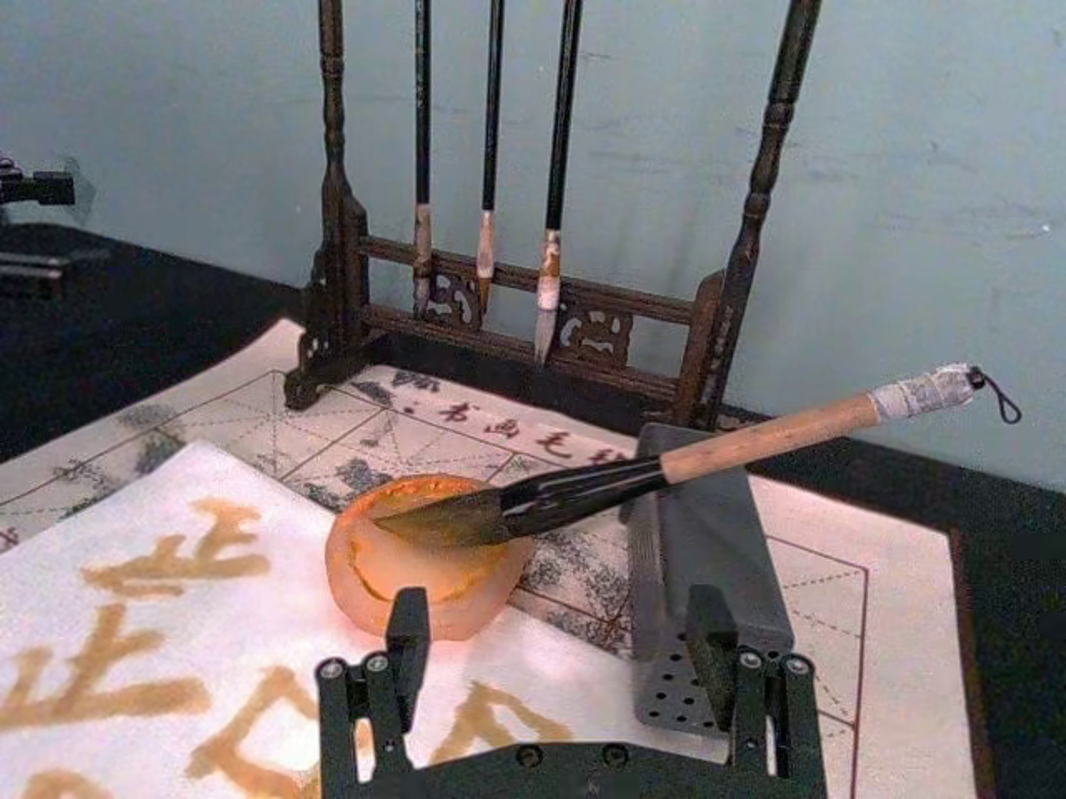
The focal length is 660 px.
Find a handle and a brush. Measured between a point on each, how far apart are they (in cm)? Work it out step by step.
Handle: pixel (945, 387), depth: about 22.6 cm
Brush: pixel (542, 503), depth: about 28.6 cm
Offset in the image plane: about 14.8 cm
Depth offset = 28.6 - 22.6 = 6.0 cm
Distance = sqrt(offset in the image plane^2 + depth offset^2) = sqrt(14.8^2 + 6.0^2) = 16.0 cm
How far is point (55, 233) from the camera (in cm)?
74.9
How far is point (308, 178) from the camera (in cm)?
58.0
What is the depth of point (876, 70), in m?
0.365
